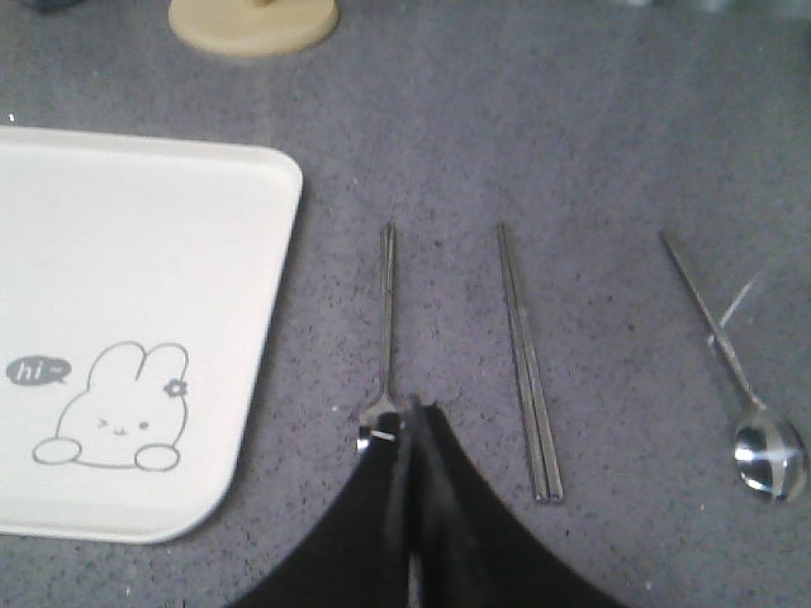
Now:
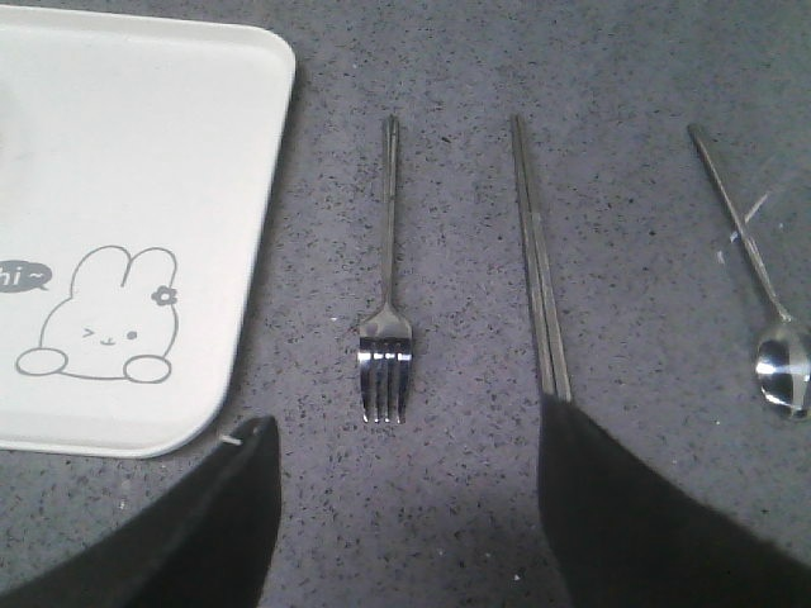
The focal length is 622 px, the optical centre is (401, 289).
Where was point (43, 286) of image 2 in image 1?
[62, 380]
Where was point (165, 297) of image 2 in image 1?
[176, 389]
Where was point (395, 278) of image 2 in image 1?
[393, 369]
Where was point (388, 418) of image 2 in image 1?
hidden
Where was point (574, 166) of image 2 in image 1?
[556, 267]
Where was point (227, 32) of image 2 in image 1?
[242, 152]
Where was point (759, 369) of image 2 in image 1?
[738, 455]
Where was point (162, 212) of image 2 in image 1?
[178, 310]
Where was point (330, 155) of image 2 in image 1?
[332, 258]
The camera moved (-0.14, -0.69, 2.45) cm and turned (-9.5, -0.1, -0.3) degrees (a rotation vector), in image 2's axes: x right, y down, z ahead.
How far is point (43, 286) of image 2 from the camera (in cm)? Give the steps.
Match in image 1: (62, 380)
Lens distortion: small
Without the rotation = (62, 380) rotated by (9.5, 0.1, 0.3) degrees = (67, 274)
Parallax in x = 67 − 43 = 24 px
Pixels from centre = 67 − 401 = -334 px
Depth = (focal length × move right − pixels from centre × move ahead) ÷ parallax = (622 × (-0.14) − (-334) × 2.45) ÷ 24 = (-87.08 − (-818.3)) ÷ 24 = 731.22 ÷ 24 = 30.5 cm
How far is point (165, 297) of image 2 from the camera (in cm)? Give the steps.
Match in image 1: (176, 389)
Lens distortion: small
Without the rotation = (176, 389) rotated by (9.5, 0.1, 0.3) degrees = (180, 284)
Parallax in x = 180 − 165 = 15 px
Pixels from centre = 180 − 401 = -221 px
Depth = (focal length × move right − pixels from centre × move ahead) ÷ parallax = (622 × (-0.14) − (-221) × 2.45) ÷ 15 = (-87.08 − (-541.45)) ÷ 15 = 454.37 ÷ 15 = 30.3 cm
